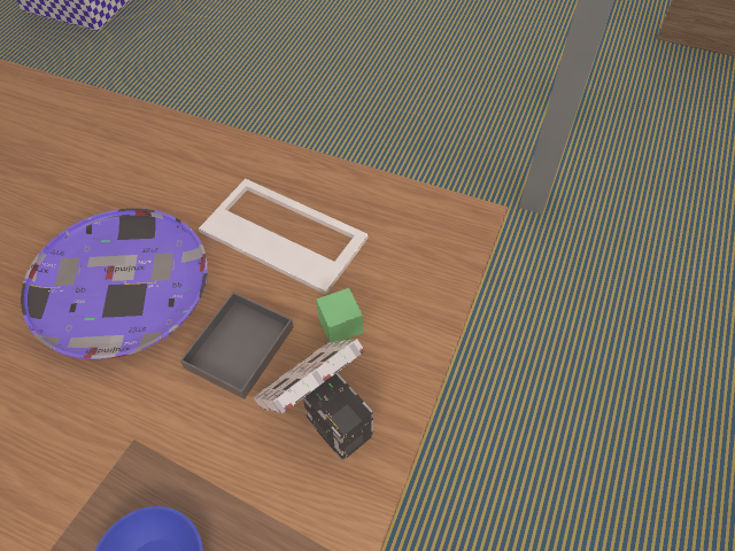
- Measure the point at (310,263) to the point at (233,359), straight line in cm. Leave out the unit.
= 17.4
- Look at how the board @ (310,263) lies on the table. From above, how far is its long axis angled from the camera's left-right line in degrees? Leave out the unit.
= 30
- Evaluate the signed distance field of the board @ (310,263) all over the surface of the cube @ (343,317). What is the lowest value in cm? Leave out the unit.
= 3.0
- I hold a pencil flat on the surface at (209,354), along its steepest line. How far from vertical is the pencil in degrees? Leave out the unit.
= 90
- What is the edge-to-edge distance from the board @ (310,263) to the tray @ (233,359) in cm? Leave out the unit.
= 6.6
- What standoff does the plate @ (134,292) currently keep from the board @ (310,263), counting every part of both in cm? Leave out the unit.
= 1.5
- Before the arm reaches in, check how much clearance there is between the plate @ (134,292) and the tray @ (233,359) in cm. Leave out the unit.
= 3.1
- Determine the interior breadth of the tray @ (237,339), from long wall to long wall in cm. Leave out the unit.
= 8.8
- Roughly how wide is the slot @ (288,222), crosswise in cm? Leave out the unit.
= 5.4
